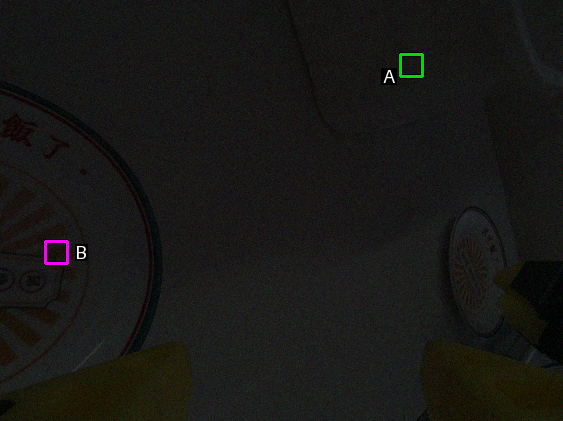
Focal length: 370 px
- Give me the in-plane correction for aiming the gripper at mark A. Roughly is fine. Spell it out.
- Right by eight centimetres and up by six centimetres.
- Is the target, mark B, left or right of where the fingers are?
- Left.
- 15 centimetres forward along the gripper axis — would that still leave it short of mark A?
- Yes.
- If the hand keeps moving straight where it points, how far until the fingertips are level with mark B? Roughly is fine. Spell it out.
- Nine centimetres.
